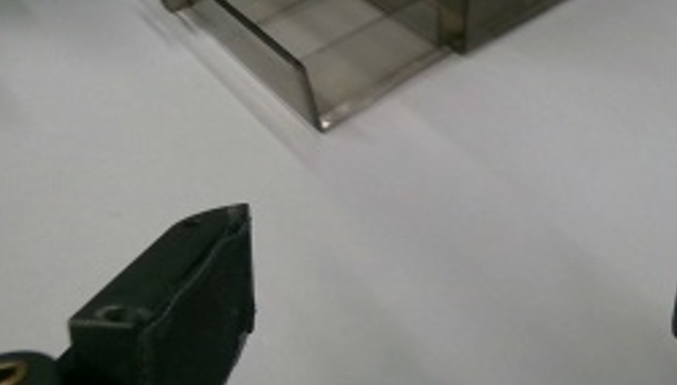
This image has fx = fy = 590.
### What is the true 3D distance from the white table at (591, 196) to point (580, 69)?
Roughly 68mm.

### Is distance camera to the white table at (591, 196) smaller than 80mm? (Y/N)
N.

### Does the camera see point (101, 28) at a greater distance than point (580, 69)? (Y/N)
Y.

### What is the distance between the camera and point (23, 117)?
Roughly 251mm.

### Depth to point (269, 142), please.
Roughly 221mm.

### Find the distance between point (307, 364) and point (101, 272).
Roughly 76mm.

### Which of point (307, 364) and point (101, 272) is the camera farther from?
Point (101, 272).

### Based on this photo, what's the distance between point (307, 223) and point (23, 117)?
Roughly 136mm.

